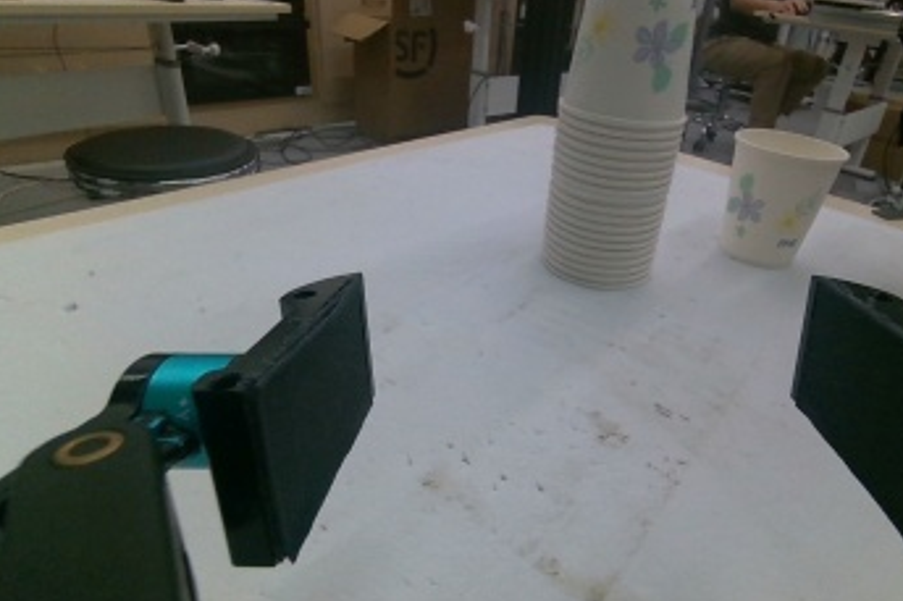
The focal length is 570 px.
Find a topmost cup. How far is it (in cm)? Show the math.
Location: (631, 56)
Edge pixels: (576, 43), (688, 57)
Size in the image = √((688 − 576)² + (57 − 43)²) = 113 px
Physical size ≈ 5.9 cm
Depth = focal length × physical size / size in the image = 570 × 5.9 / 113 = 29.8 cm
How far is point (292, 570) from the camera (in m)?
0.170
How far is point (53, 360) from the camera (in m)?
0.238
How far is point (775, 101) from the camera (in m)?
2.852
